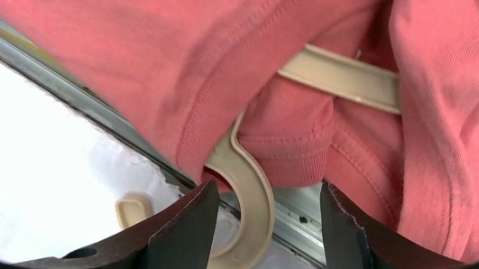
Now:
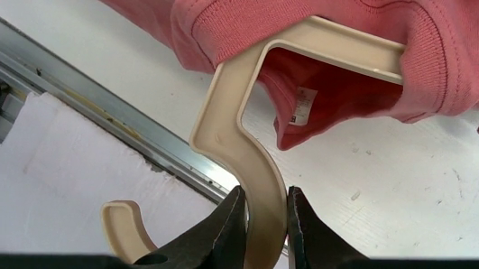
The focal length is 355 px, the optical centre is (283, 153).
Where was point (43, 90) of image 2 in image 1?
out of view
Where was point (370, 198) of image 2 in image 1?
out of view
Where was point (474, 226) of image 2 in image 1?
out of view
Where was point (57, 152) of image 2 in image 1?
out of view
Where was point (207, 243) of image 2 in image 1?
on the gripper
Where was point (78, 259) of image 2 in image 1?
on the gripper
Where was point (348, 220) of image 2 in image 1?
out of view
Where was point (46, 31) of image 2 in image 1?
out of view
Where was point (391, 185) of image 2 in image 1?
out of view
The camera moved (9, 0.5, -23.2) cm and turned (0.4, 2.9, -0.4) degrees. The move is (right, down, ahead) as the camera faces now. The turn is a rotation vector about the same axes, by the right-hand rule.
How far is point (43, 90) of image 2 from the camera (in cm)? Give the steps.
In image 1: out of view, so can't triangulate
Estimated depth ≈ 41.1 cm
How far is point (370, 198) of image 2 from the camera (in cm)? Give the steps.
In image 1: out of view, so can't triangulate
Estimated depth ≈ 40.8 cm
